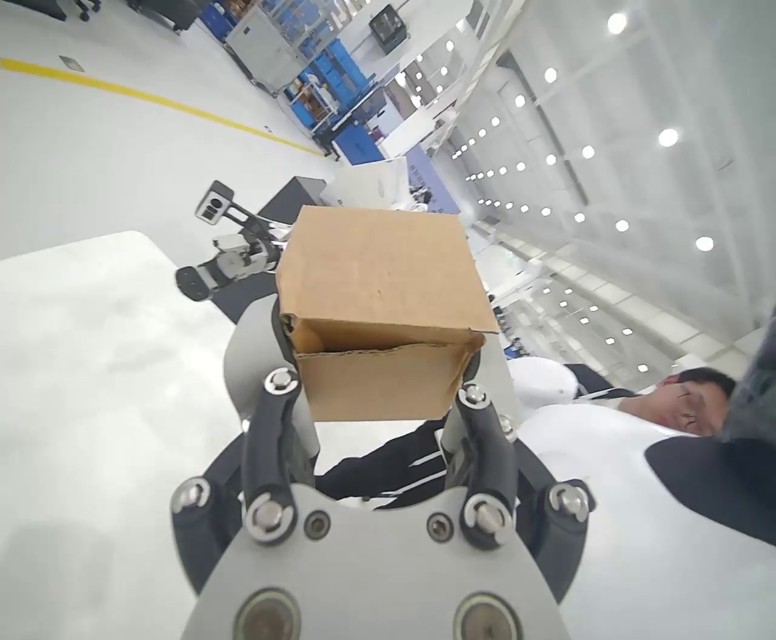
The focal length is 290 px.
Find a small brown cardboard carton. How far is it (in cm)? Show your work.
Position in the image: (386, 312)
Edge pixels: (281, 313), (492, 313)
Apparent size = 492 − 281 = 211 px
Real size ≈ 7.3 cm
Distance = focal length × real size ÷ apparent size = 290 × 7.3 ÷ 211 = 10.0 cm
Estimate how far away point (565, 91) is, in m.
4.854
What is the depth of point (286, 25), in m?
4.497
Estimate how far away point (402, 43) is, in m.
5.597
